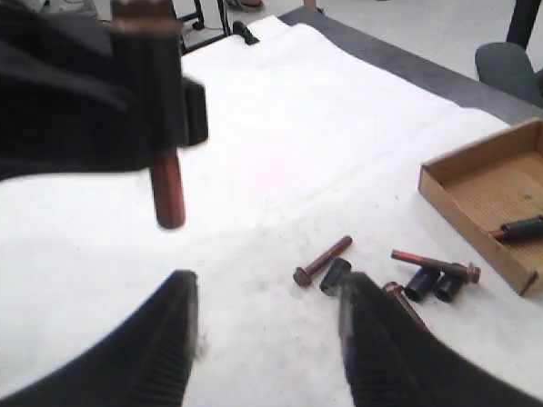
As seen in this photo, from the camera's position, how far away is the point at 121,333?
0.281 feet

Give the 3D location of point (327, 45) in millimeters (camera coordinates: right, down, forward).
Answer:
(91, -256, 713)

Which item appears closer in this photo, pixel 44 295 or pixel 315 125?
pixel 44 295

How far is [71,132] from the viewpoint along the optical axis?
0.411 feet

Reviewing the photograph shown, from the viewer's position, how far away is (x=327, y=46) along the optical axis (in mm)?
711

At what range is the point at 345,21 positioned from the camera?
2.246 metres

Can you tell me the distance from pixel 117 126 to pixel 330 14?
243.6 cm

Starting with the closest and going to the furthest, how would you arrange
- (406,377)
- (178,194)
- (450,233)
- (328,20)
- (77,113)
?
(406,377) → (77,113) → (178,194) → (450,233) → (328,20)

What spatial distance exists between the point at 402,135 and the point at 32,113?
48.4 cm

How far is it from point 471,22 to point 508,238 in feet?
6.625

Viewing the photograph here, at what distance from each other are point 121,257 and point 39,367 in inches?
4.82

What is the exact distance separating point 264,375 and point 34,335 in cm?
22.2

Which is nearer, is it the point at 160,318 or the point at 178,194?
the point at 160,318

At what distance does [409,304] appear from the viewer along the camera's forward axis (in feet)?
1.293

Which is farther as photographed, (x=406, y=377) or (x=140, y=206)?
(x=140, y=206)

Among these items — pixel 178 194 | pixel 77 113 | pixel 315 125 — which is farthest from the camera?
pixel 315 125

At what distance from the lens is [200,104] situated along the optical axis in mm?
140

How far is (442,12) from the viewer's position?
2.181 m

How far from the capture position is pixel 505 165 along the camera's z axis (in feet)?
1.619

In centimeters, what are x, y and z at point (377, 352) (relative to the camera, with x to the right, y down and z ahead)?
(2.1, 3.0, 9.1)

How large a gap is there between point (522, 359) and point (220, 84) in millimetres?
519

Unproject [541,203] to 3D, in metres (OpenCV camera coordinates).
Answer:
(0.272, 0.000, 0.454)

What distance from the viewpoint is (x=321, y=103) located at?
24.22 inches
